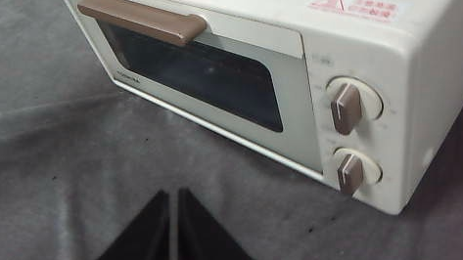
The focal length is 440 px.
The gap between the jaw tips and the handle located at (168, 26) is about 23.7 centimetres.
